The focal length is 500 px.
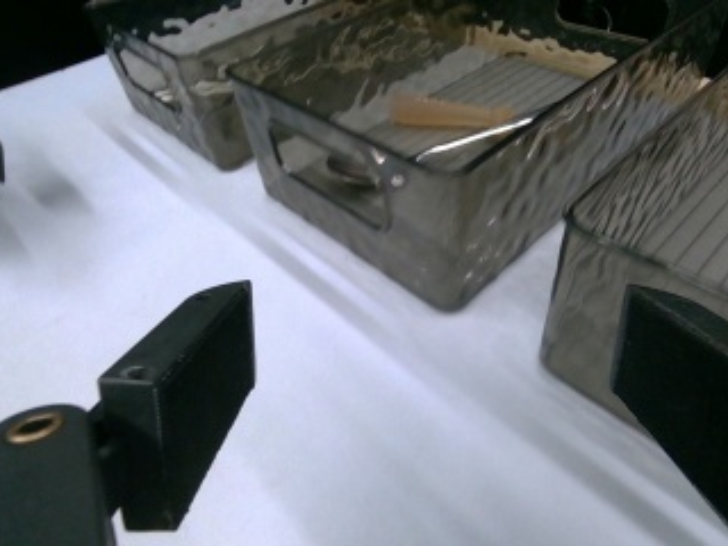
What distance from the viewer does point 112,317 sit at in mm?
248

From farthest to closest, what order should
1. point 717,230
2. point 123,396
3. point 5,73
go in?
point 5,73 > point 717,230 > point 123,396

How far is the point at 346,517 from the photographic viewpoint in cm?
16.7

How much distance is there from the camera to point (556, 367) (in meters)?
0.192

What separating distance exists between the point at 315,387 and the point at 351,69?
0.668 ft

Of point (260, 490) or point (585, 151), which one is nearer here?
point (260, 490)

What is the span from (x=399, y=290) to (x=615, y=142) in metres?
0.142

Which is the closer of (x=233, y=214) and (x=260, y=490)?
(x=260, y=490)

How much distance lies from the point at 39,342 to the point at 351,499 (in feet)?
0.567

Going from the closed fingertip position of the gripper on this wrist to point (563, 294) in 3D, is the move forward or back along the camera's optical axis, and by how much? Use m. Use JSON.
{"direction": "forward", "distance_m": 0.056}

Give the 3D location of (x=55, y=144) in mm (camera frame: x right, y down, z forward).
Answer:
(-235, -98, 385)

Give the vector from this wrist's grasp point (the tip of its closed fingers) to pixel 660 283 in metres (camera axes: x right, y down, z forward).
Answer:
(0.069, -0.004, 0.021)

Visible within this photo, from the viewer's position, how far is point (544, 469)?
0.170 meters

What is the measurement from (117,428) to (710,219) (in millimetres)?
281

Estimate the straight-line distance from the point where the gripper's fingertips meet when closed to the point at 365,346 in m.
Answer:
0.107

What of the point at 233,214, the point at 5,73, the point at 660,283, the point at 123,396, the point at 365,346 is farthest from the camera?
the point at 5,73

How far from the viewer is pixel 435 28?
359 mm

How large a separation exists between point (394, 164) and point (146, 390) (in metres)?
0.138

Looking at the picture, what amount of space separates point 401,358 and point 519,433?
2.19 inches

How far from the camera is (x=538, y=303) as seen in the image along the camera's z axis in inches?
8.72

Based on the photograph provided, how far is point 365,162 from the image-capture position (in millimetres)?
198

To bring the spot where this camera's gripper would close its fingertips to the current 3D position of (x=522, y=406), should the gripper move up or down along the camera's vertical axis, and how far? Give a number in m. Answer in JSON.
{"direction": "down", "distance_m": 0.045}

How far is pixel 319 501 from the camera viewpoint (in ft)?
0.564

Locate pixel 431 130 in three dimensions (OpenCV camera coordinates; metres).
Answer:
(0.045, -0.095, 0.329)

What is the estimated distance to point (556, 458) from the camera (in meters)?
0.172

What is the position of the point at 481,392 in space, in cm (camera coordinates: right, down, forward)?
(4.6, 4.7, 19.3)

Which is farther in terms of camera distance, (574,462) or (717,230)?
(717,230)
